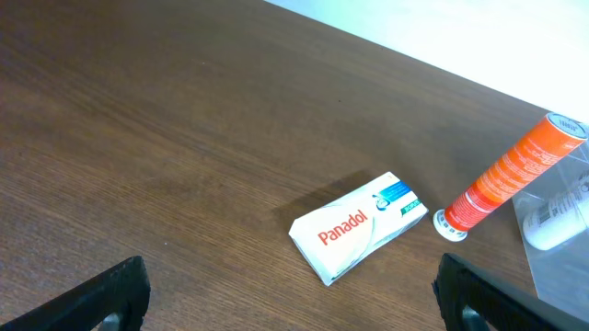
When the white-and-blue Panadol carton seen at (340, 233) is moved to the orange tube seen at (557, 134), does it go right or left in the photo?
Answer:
Right
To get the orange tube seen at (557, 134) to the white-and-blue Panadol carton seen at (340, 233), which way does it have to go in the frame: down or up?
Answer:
Down
